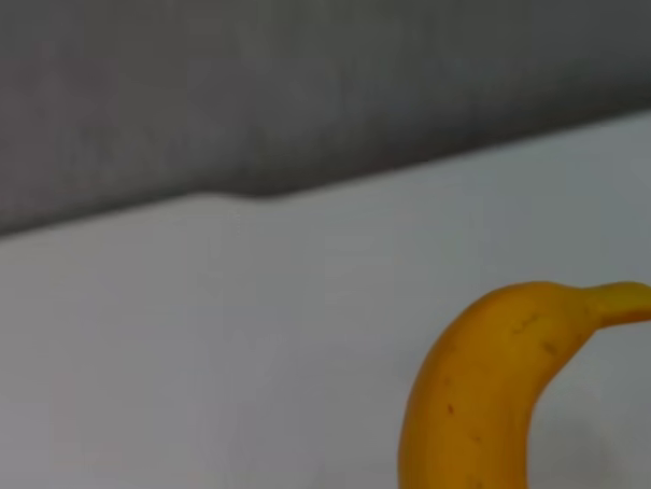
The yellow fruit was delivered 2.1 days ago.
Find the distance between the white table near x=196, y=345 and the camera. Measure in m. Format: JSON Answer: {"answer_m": 0.344}
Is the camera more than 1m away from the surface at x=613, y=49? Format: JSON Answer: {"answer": false}
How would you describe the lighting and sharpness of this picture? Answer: Dim and somewhat blurry
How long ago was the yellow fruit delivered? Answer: 2.1 days ago
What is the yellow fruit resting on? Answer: A plain whitish surface
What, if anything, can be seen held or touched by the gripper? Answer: No gripper is visible in the photo, and nothing is seen being held.
